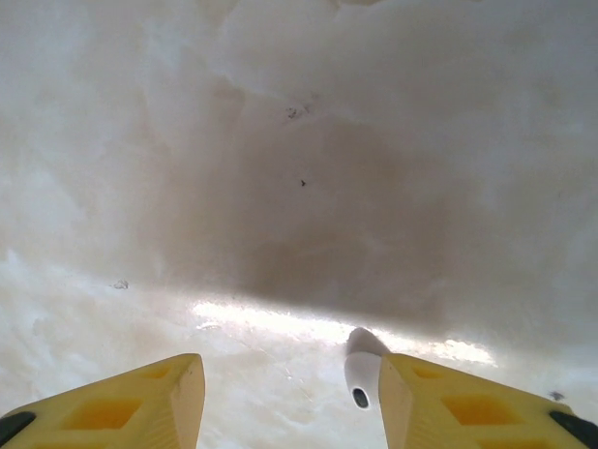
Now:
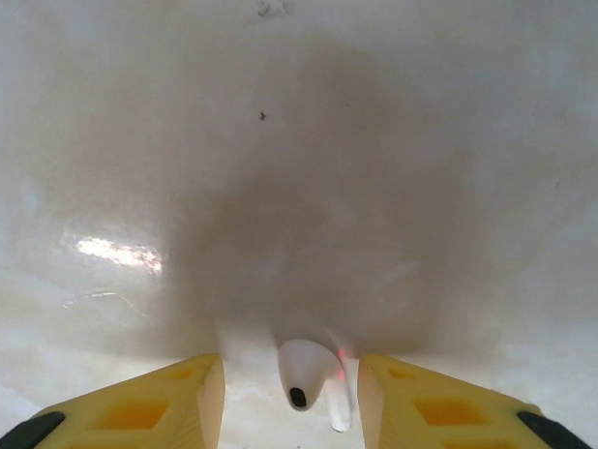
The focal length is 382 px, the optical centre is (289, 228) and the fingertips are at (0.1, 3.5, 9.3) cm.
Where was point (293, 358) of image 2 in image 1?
[357, 368]
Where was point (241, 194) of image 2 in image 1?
[296, 241]
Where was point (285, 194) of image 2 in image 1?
[328, 236]
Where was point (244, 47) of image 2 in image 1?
[283, 140]
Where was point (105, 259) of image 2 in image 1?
[209, 302]
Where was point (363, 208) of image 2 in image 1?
[391, 239]
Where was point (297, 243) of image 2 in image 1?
[344, 273]
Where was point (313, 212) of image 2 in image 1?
[352, 247]
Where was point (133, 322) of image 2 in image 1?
[232, 349]
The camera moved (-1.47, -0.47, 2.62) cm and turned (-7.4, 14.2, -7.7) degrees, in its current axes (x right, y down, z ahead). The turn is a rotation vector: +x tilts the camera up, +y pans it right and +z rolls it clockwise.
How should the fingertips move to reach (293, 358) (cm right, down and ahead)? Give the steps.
Same point in image 1: (357, 368)
Lens distortion: small
With the camera's turn undone = (357, 368) rotated by (7.4, -14.2, 7.7) degrees = (246, 315)
Shift in x = 246 - 293 = -47 px
Pixels from centre = 246 - 289 = -43 px
Depth = (focal length × move right - pixels from centre × move ahead) / shift = (382 × (-1.47) - (-43) × 2.62) / (-47) = (-561.54 - (-112.66)) / (-47) = -448.88 / (-47) = 9.6 cm
Right of the camera = (x - centre x) × depth / focal length = (293 - 289) × 9.6 / 382 = 0.1 cm
Down from the camera = (y - centre y) × depth / focal length = (358 - 228) × 9.6 / 382 = 3.3 cm
From the fingertips = (right, down, depth) - fingertips = (0.1, 3.3, 9.6) - (0.1, 3.5, 9.3) = (0.0, -0.2, 0.3) cm
Between the fingers? yes
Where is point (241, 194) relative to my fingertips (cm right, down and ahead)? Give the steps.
Same point in image 1: (296, 241)
Lens distortion: small
With the camera's turn undone = (296, 241) rotated by (7.4, -14.2, 7.7) degrees = (201, 185)
Shift in x = 201 - 241 = -40 px
Pixels from centre = 201 - 289 = -88 px
Depth = (focal length × move right - pixels from centre × move ahead) / shift = (382 × (-1.47) - (-88) × 2.62) / (-40) = (-561.54 - (-230.56)) / (-40) = -330.98 / (-40) = 8.3 cm
Right of the camera = (x - centre x) × depth / focal length = (241 - 289) × 8.3 / 382 = -1.0 cm
Down from the camera = (y - centre y) × depth / focal length = (194 - 228) × 8.3 / 382 = -0.7 cm
From the fingertips = (right, down, depth) - fingertips = (-1.0, -0.7, 8.3) - (0.1, 3.5, 9.3) = (-1.1, -4.2, -1.0) cm
Between the fingers? no
